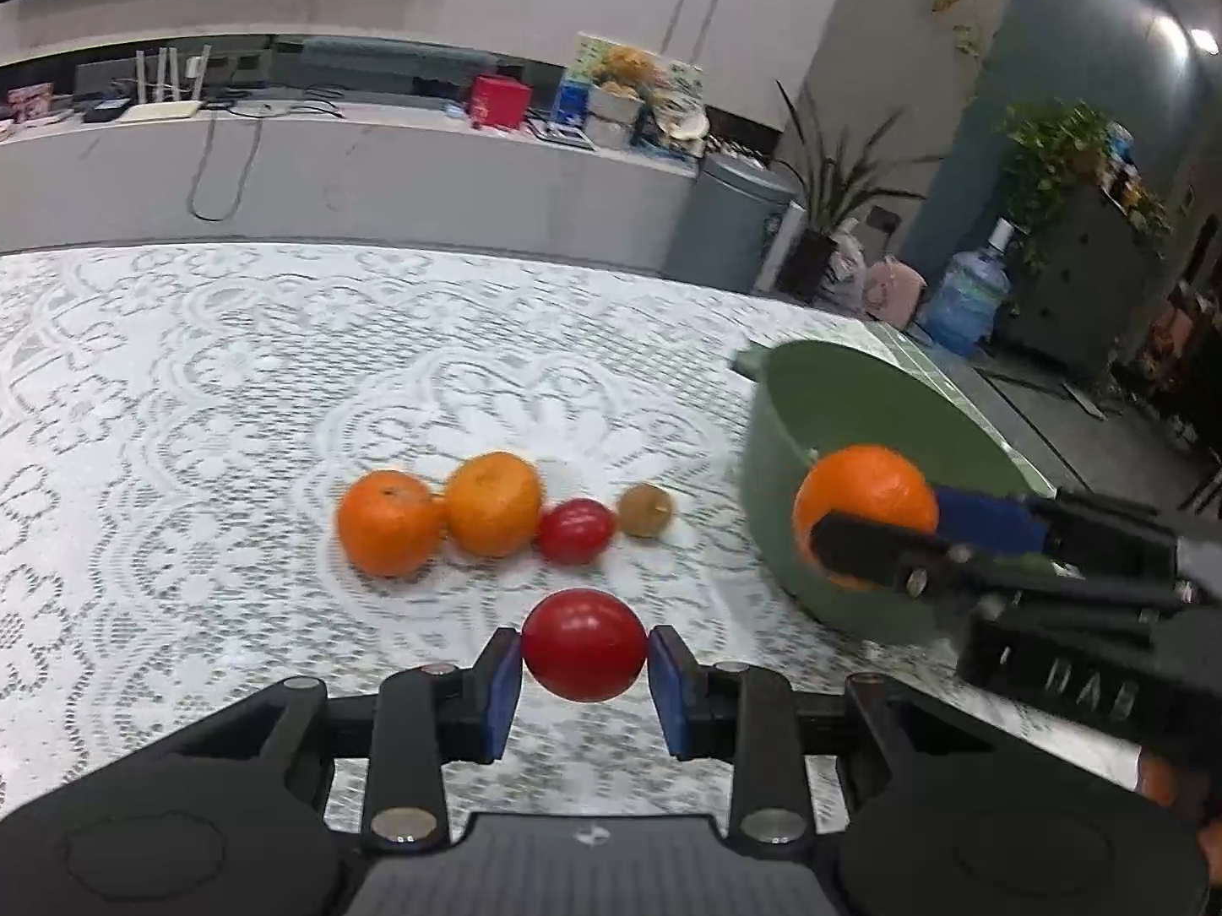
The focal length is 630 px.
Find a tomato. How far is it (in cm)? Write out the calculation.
Location: (584, 644)
Endpoints: (584, 589), (584, 701)
Size in the image = 701 - 589 = 112 px
Real size ≈ 2.8 cm
Distance = focal length × real size / size in the image = 630 × 2.8 / 112 = 15.8 cm
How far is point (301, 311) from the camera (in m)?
0.382
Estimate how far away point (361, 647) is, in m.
0.226
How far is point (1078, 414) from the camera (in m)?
2.374
